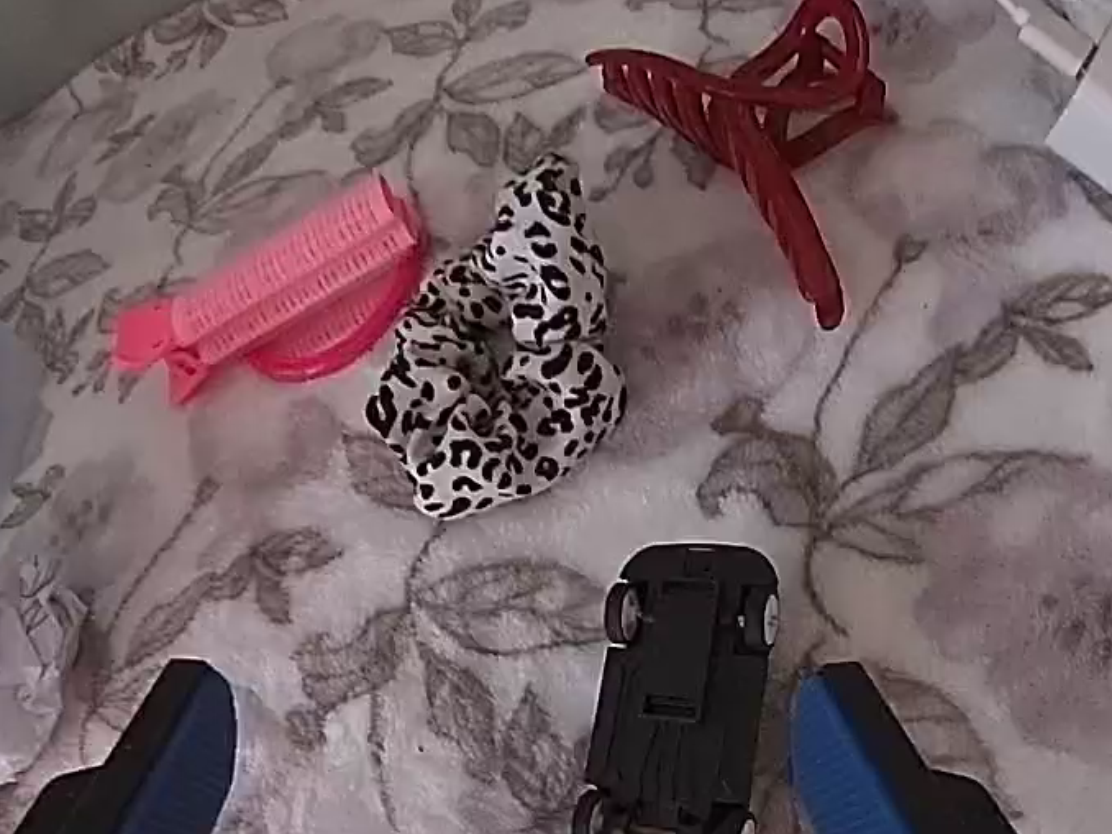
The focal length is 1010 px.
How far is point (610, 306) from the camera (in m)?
0.274
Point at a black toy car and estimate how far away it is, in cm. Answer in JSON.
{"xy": [674, 726], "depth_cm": 18.8}
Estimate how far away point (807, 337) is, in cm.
24.3
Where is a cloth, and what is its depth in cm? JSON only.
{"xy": [1058, 562], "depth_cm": 18.9}
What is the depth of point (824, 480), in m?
0.222
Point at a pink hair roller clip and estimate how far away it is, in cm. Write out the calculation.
Location: (271, 297)
Edge pixels: (246, 249), (321, 378)
Size in pixels = sqrt((321 - 246)**2 + (378 - 249)**2) = 149 px
Actual size ~ 4.7 cm
Depth = focal length * actual size / size in pixels = 1010 * 4.7 / 149 = 31.9 cm
